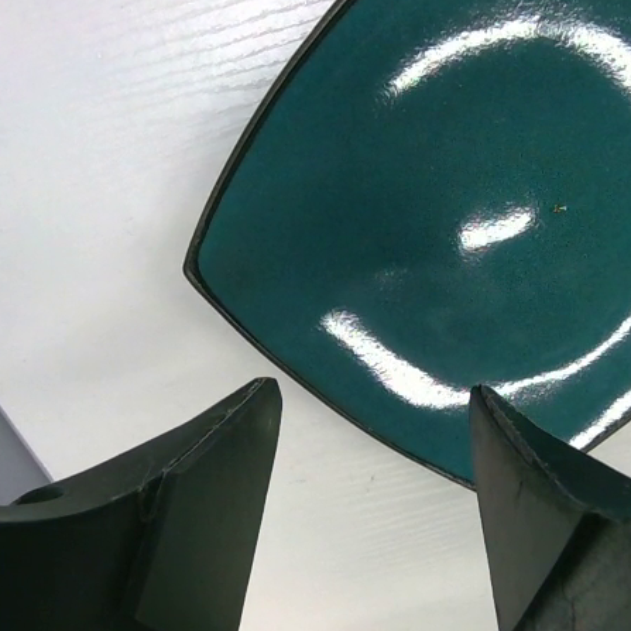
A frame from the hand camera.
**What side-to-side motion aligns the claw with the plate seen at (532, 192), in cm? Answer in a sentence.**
Measured left/right from the fingertips, the plate seen at (532, 192) sits 5.3 centimeters to the right.

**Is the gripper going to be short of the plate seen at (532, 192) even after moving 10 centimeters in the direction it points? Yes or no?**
No.

